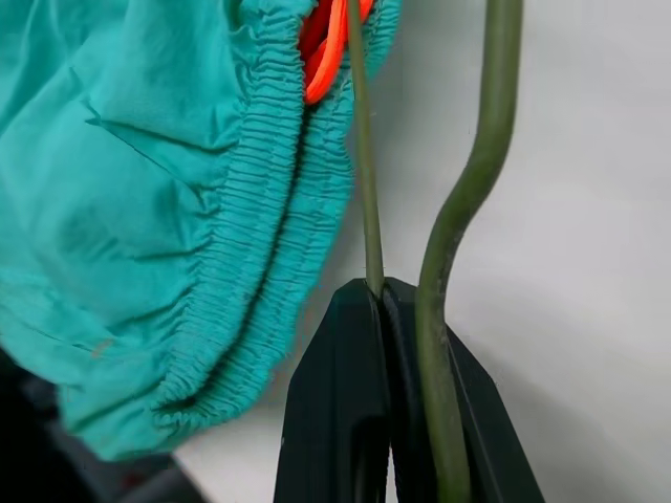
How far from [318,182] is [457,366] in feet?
0.22

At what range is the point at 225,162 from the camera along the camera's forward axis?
0.384 ft

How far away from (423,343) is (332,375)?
15 millimetres

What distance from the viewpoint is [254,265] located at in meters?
0.12

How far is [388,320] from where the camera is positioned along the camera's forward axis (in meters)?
0.08

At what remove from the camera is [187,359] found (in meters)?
0.12

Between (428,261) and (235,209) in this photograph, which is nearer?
(428,261)

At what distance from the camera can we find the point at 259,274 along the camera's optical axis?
119 mm

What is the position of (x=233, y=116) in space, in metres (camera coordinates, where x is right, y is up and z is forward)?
(-0.027, 0.038, 0.115)

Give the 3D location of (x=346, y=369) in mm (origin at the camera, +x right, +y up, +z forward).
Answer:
(3, -19, 65)

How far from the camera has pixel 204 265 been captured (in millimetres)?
122

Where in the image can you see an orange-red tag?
(324, 52)

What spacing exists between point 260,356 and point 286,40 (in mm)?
88

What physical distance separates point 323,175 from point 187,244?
0.04 metres

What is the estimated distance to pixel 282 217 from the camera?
119 mm

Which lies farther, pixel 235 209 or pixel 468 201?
pixel 235 209

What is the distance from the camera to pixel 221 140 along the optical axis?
4.56 inches
